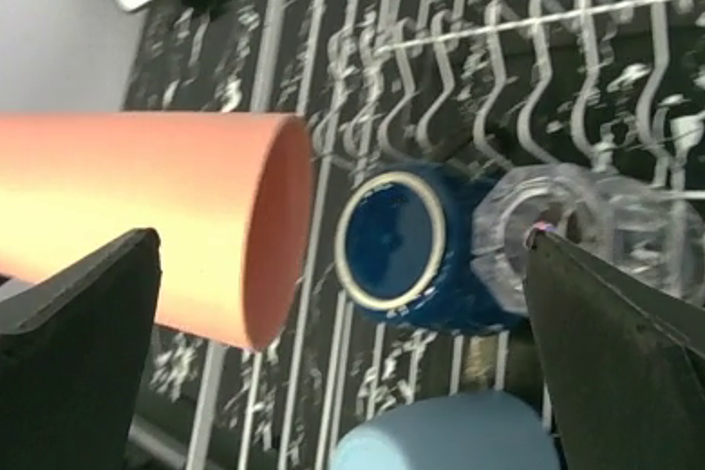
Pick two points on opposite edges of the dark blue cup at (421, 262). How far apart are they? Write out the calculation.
True span ≈ 8.4 cm
Opposite edges: (402, 164), (435, 329)
Span in the image = √((435 − 402)² + (329 − 164)²) = 168 px
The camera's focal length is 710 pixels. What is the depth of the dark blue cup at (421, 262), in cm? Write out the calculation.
Distance from the camera = focal length × true span / span in the image = 710 × 8.4 / 168 = 35.5 cm
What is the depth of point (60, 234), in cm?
24.2
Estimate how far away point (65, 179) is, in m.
0.245
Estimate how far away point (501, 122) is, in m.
0.463
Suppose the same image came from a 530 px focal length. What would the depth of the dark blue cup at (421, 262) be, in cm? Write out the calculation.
Distance from the camera = focal length × true span / span in the image = 530 × 8.4 / 168 = 26.5 cm
